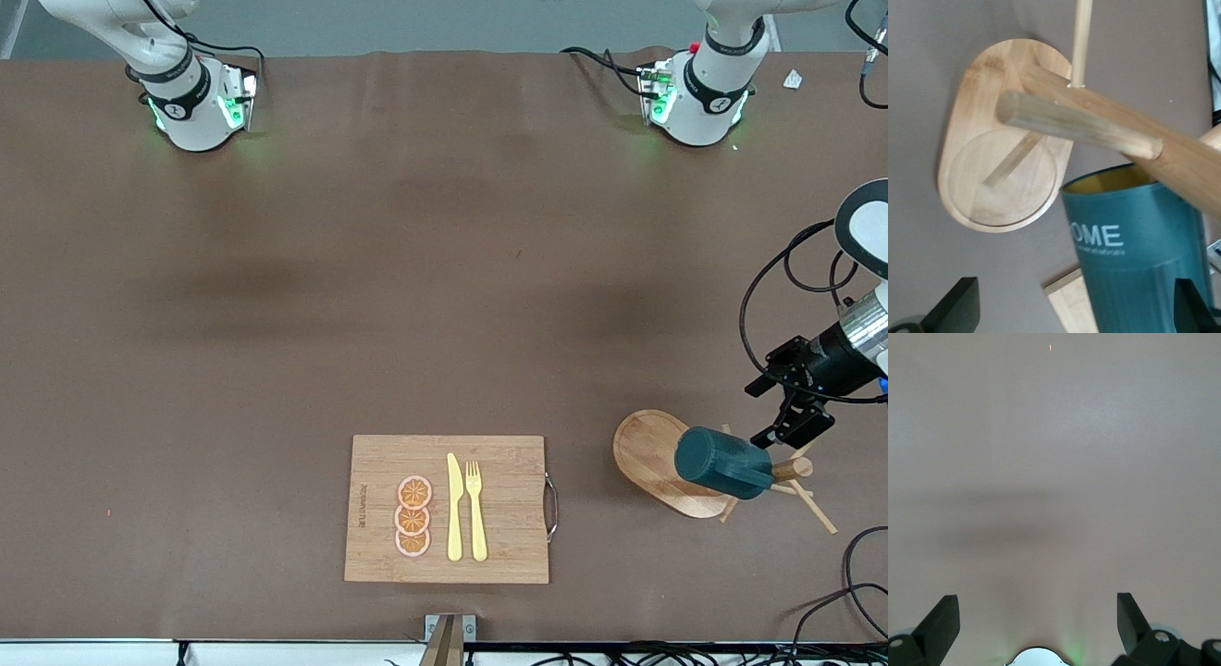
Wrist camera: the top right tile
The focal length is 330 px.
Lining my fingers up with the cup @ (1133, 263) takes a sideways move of 2.8 cm right.
